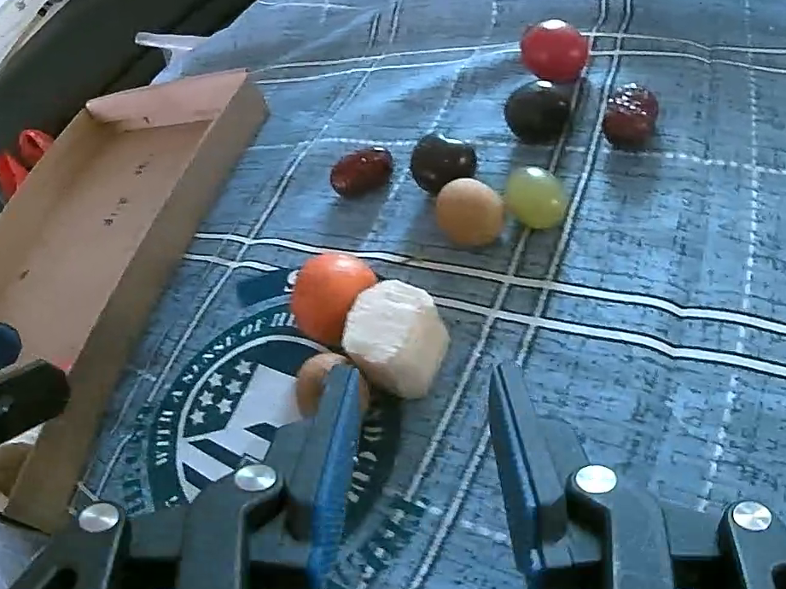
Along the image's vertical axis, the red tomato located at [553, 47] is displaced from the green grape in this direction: up.
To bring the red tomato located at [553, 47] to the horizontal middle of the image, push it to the left.
